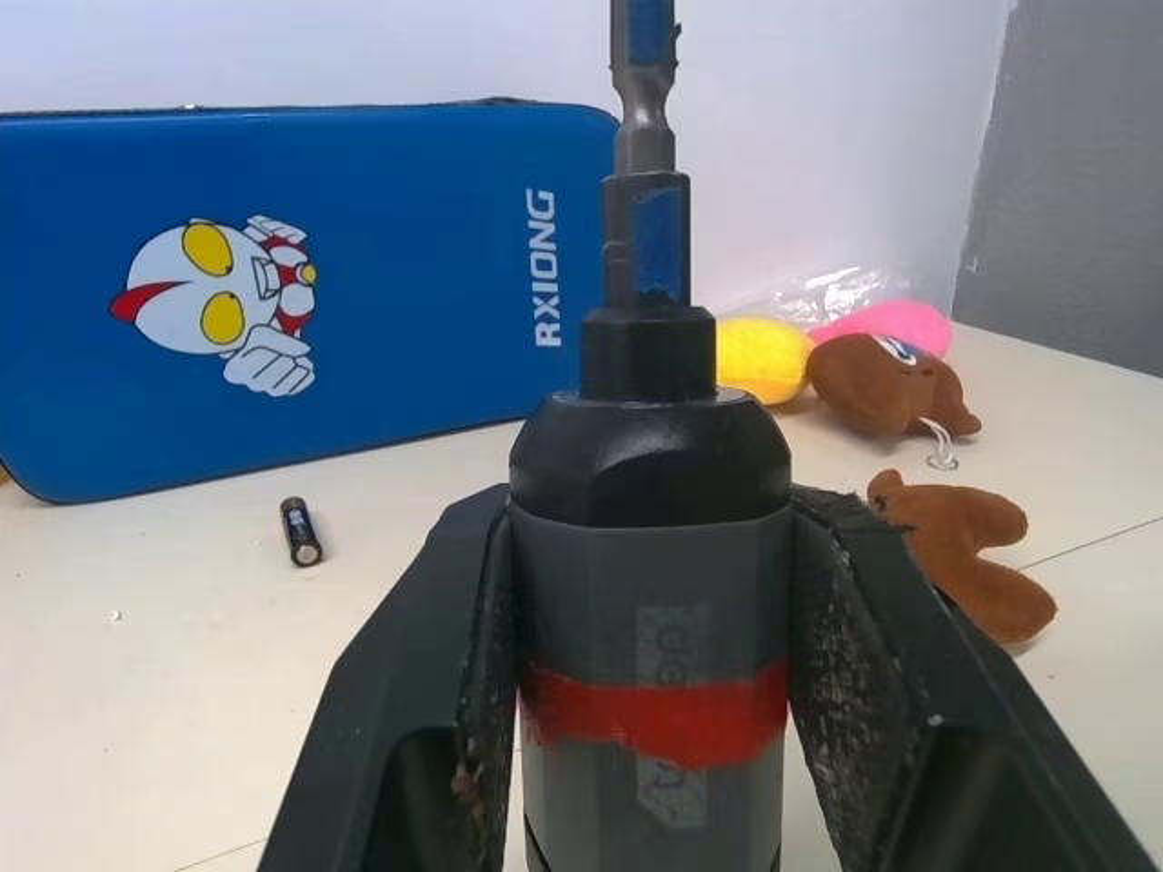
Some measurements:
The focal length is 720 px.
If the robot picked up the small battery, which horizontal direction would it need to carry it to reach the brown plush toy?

right

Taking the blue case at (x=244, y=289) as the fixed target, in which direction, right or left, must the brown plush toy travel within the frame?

left

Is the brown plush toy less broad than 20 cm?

Yes

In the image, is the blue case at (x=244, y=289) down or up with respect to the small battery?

up

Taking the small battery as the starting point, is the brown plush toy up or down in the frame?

up

